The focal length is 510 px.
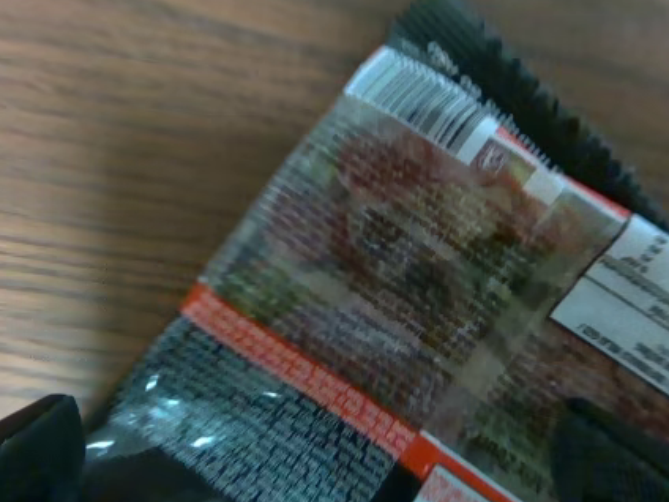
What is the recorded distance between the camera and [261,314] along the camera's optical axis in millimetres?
101

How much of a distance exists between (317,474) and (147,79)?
97 millimetres

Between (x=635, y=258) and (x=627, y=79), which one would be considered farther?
(x=627, y=79)

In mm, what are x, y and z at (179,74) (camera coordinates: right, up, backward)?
(-38, 43, -122)

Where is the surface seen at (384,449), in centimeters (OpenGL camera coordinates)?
(0.9, -3.8, -9.9)

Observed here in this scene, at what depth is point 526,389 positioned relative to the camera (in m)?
0.096

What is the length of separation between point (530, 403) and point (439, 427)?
0.057ft

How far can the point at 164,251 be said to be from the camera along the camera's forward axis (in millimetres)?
123

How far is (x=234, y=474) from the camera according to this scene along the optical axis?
9.8 cm

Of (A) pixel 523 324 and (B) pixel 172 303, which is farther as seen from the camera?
(B) pixel 172 303

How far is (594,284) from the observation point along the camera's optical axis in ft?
0.300

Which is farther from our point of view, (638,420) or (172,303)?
(172,303)

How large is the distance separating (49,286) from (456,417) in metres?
0.098

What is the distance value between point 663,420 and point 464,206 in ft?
0.174

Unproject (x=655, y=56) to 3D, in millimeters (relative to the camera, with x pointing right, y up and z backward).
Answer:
(82, 50, -132)

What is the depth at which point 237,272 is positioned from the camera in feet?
0.338

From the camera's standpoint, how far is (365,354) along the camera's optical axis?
0.100 m

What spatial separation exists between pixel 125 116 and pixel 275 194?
46mm

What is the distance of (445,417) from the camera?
0.099 meters

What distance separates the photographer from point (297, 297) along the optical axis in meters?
0.101
